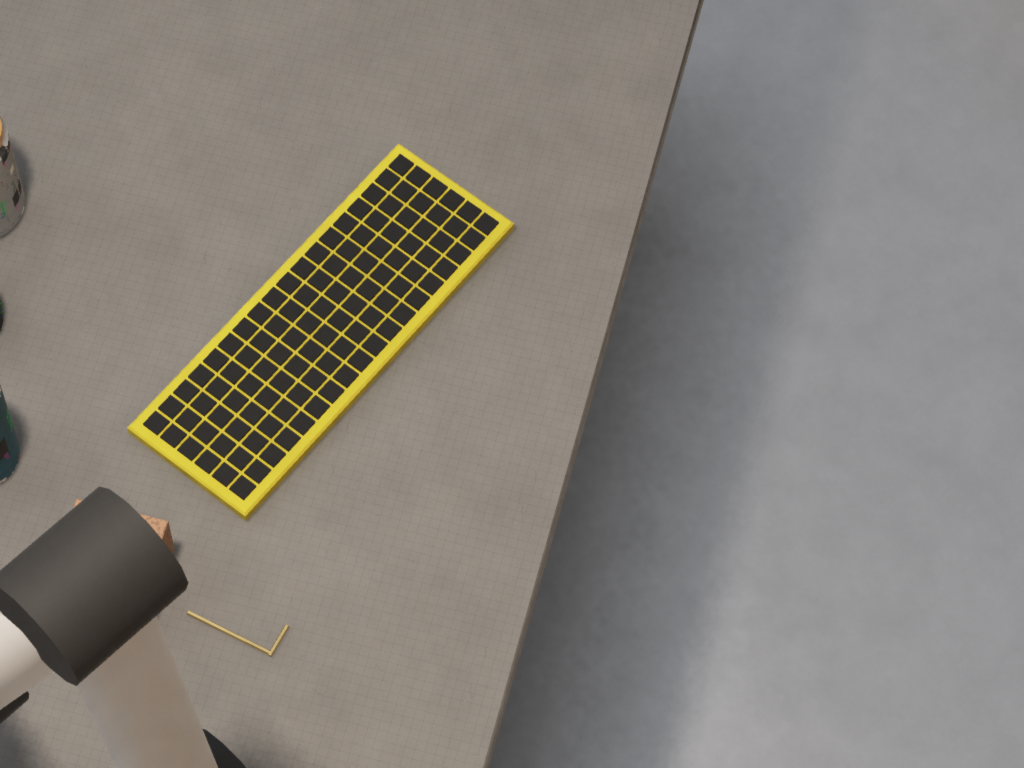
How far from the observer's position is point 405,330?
2.442 metres

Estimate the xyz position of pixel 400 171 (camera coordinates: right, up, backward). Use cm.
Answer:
(-9.8, 18.6, -251.0)

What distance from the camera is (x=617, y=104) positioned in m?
2.565

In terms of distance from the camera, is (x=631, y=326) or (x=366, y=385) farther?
(x=631, y=326)

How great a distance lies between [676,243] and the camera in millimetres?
3209

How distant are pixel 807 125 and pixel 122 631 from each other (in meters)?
1.647

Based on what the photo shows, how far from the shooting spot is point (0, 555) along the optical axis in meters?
2.357

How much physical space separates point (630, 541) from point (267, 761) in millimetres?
838

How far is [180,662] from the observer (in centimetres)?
231.7

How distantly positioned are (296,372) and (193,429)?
99mm

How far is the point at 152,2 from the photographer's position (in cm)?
260.7

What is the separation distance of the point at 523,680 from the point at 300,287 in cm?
67.0

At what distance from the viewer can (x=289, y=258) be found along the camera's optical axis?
2474 mm

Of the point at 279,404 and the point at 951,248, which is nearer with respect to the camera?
the point at 279,404

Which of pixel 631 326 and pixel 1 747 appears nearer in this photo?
pixel 1 747

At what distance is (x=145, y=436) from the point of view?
7.851 ft

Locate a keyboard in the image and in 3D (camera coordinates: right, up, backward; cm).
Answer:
(320,331), at (-16.3, 4.5, -243.7)

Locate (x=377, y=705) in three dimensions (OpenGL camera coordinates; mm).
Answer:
(-108, -258, -2303)
